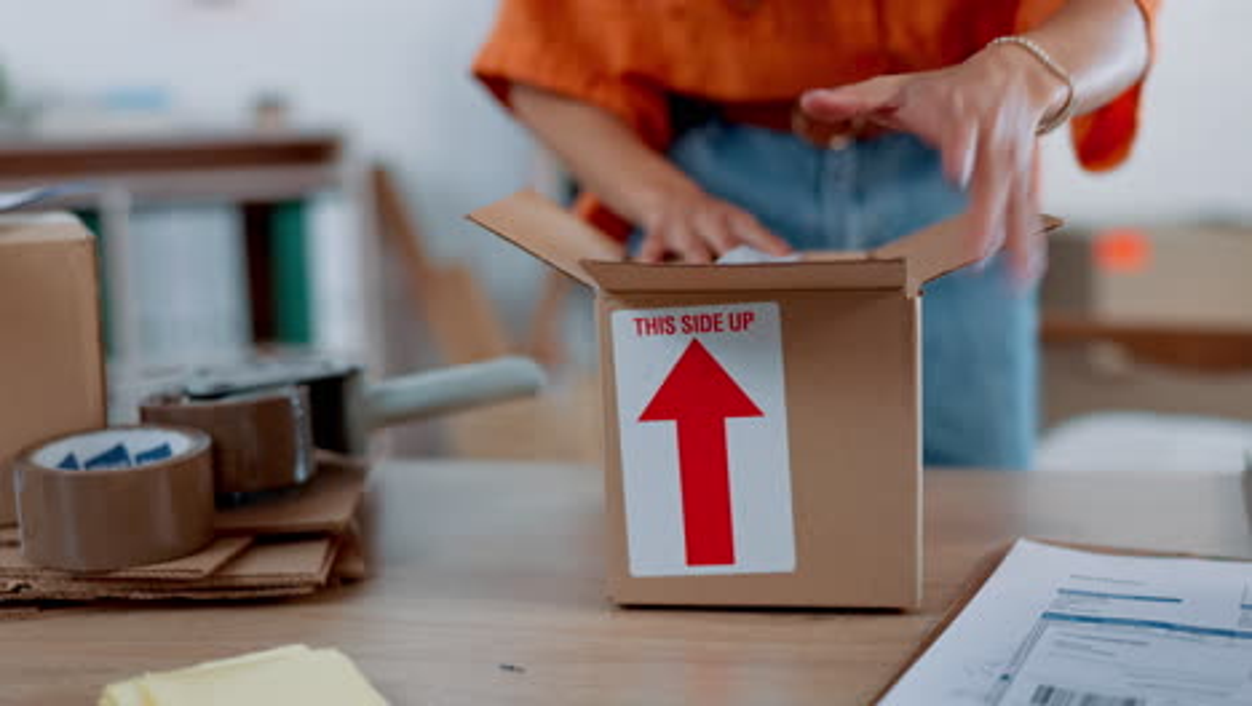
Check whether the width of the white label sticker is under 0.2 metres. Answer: yes
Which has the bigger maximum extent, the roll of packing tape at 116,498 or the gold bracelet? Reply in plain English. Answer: Looking at the roll of packing tape at 116,498 and the gold bracelet, the one that is larger in reality is the roll of packing tape.
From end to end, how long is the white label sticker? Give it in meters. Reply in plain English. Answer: The physical length of the white label sticker comes to roughly 0.153 metres.
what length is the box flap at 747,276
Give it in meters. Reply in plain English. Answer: At full length, the box flap at 747,276 measures close to 0.175 metres.
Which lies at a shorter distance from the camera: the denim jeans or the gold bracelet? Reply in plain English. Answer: For the denim jeans versus the gold bracelet, closer to the camera is the gold bracelet.
